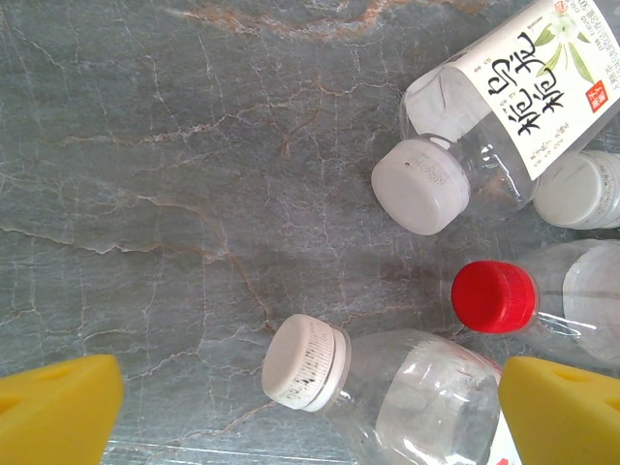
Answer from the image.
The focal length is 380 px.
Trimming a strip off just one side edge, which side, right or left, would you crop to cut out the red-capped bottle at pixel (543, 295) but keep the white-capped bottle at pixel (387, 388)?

right

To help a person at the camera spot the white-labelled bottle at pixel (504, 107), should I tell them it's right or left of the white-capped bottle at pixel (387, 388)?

right

